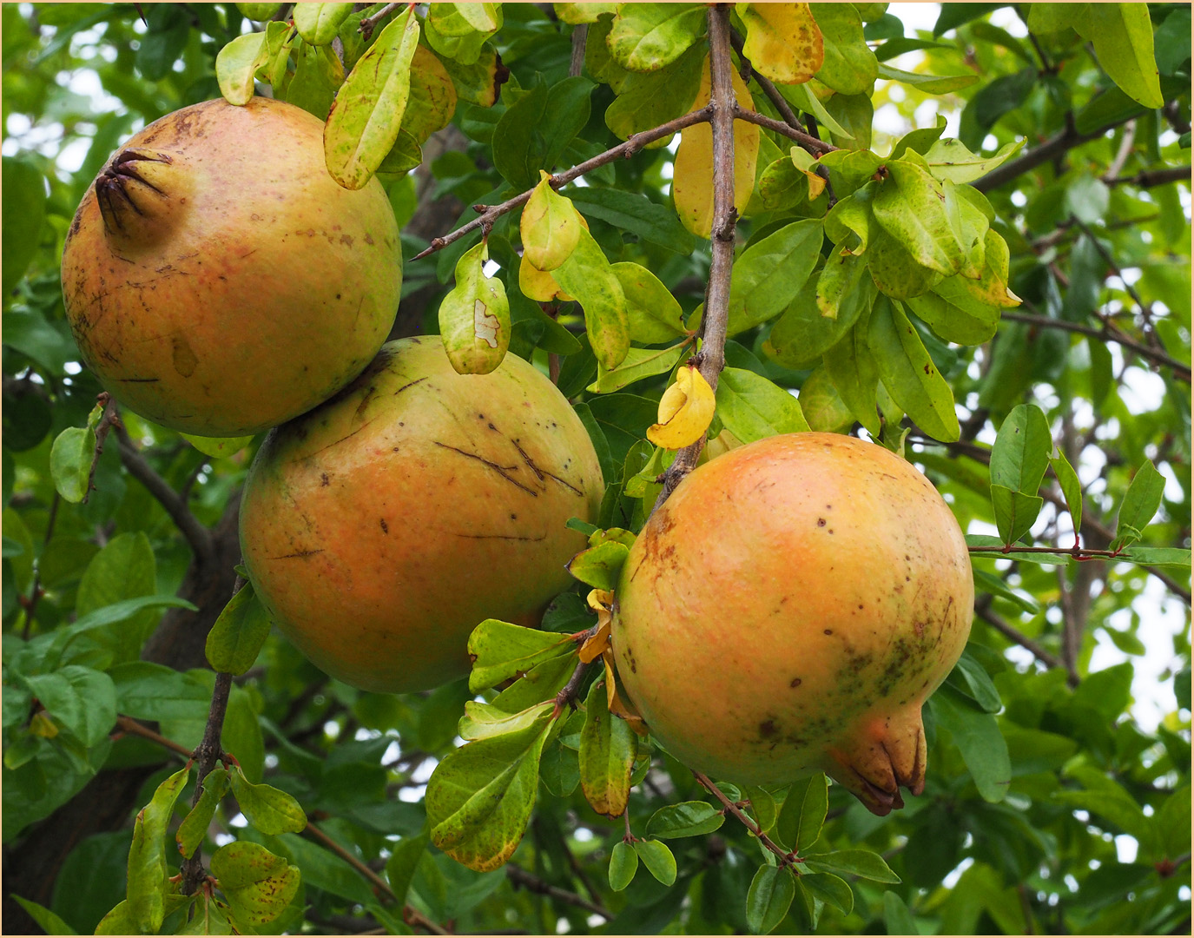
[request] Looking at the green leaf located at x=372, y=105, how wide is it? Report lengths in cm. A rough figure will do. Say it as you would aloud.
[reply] two centimetres
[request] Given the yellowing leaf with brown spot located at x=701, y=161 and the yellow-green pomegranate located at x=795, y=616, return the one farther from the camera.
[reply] the yellowing leaf with brown spot
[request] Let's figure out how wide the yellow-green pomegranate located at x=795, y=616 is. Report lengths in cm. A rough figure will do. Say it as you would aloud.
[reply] nine centimetres
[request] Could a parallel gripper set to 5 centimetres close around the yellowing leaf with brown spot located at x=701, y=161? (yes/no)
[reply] yes
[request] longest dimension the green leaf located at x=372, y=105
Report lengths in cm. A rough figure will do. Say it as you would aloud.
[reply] five centimetres
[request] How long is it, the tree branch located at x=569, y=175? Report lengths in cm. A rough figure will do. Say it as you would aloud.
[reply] nine centimetres
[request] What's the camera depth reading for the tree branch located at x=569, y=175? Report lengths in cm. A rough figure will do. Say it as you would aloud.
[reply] forty-four centimetres
